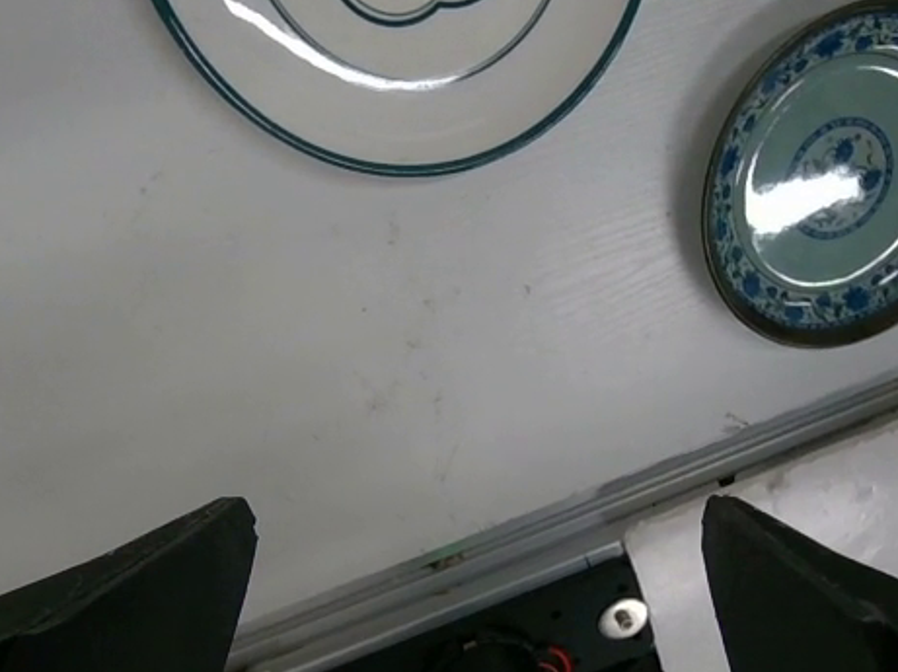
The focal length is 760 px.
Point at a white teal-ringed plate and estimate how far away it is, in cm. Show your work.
Pixel: (390, 63)
Edge pixels: (193, 63), (608, 63)
Size in pixels = 608 − 193 = 415 px
Real size ≈ 14.9 cm
Distance = focal length × real size / size in pixels = 760 × 14.9 / 415 = 27.3 cm
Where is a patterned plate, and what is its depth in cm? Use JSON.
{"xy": [858, 174], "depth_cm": 34.5}
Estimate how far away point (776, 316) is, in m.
0.362
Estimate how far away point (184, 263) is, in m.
0.304
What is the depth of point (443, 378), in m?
0.352
